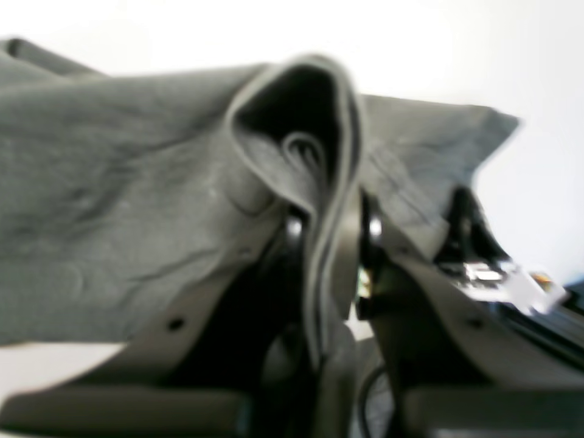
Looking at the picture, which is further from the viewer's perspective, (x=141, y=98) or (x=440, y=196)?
(x=440, y=196)

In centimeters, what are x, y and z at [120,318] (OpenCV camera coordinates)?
(-10.0, 5.9, 20.6)

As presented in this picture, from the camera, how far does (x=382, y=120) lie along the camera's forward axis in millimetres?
247

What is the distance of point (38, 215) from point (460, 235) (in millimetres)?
326

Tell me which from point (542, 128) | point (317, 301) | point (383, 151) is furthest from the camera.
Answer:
point (542, 128)

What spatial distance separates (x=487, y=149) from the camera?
320 mm

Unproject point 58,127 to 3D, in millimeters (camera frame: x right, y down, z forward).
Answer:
(-108, -43, 167)

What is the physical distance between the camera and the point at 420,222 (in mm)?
302

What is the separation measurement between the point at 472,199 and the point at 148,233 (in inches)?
11.59

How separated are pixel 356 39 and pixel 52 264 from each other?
22.7 centimetres

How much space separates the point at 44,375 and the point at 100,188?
11.3cm

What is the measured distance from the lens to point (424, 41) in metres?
0.25

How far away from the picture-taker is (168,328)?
0.212ft

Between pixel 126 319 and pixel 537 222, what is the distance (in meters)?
0.49

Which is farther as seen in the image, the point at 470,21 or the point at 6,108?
the point at 470,21

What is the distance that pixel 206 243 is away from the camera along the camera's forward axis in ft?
0.64

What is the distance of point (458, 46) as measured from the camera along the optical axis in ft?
0.88

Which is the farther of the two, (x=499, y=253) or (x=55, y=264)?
(x=499, y=253)

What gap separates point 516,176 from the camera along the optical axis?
367 mm

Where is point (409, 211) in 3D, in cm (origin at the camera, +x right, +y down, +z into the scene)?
(10.6, -0.7, 29.0)

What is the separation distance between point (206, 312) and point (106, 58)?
0.17 meters

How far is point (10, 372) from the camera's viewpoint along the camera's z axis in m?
0.19

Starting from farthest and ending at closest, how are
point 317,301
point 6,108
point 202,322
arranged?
point 6,108 > point 317,301 > point 202,322
